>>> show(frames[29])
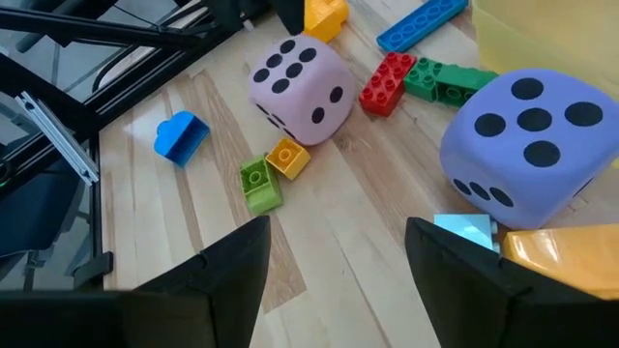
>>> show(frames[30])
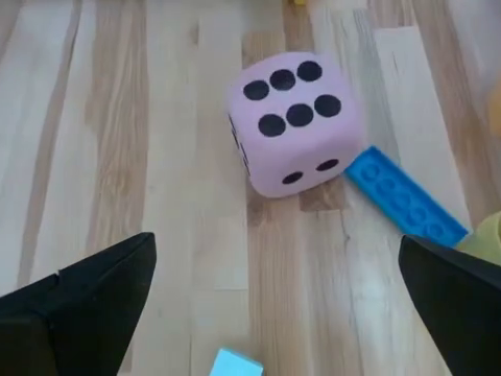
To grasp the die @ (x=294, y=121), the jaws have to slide right.
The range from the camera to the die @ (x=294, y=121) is 0.22 m.
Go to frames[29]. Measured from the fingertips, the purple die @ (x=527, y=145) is 0.14 m away.
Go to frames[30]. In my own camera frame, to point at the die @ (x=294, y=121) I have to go up.
